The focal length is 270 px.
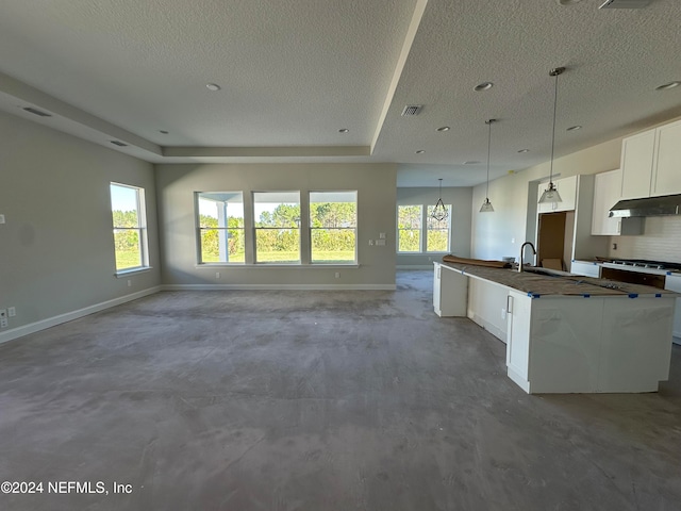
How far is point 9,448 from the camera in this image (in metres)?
1.75

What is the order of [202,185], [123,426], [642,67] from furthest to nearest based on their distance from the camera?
1. [202,185]
2. [642,67]
3. [123,426]

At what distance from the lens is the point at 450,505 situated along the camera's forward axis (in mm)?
1377

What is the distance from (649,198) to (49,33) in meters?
6.62

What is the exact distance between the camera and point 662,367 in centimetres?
231

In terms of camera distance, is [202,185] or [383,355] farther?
[202,185]

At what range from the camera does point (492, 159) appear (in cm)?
570

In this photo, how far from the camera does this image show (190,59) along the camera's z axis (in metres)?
2.65

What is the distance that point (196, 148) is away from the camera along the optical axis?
5.66 metres

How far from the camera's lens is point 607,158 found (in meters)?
4.46

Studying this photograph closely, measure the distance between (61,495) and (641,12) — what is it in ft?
14.7

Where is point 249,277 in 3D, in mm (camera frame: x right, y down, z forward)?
(-2148, 515, 6488)

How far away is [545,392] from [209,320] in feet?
13.9

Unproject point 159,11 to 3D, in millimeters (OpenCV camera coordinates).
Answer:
(-1370, -1845, 2076)

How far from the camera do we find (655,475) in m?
1.53

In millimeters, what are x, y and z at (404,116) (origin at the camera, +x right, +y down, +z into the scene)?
(820, -1769, 3502)

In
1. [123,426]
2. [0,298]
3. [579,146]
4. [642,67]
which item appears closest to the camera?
[123,426]

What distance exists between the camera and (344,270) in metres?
6.44

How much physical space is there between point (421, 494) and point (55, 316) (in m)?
5.35

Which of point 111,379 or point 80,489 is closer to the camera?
point 80,489

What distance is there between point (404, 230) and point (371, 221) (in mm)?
3719

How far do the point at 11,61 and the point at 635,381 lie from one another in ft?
21.3

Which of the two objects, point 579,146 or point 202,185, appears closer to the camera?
point 579,146
